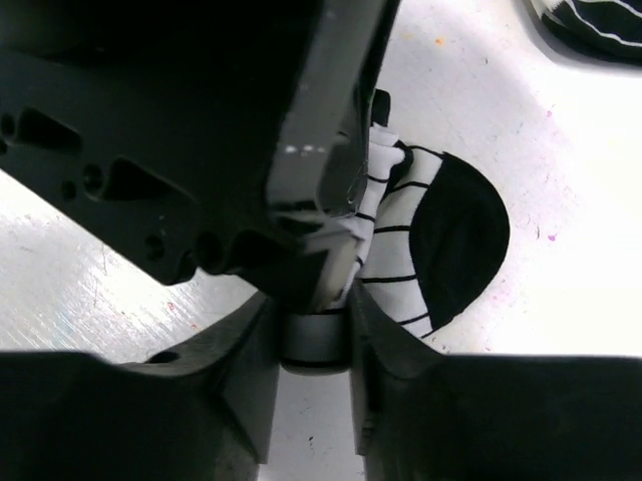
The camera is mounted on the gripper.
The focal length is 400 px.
(1) Am I right that pixel (x=104, y=144) is closer to the camera than pixel (x=415, y=340), or not?
Solution: Yes.
(2) Is pixel (x=232, y=363) or is pixel (x=543, y=187) the farther one from the camera?
Solution: Pixel (x=543, y=187).
(3) Please determine how far apart pixel (x=415, y=340) and pixel (x=462, y=40) are.
Solution: About 14.1cm.
(4) What's the distance from my viewpoint to pixel (x=263, y=406)?
Solution: About 10.7cm.
(5) Looking at this photo, what's the depth of pixel (x=462, y=40)?
Solution: About 17.0cm.
(6) For this image, determine the depth of pixel (x=494, y=313).
Solution: About 16.3cm.
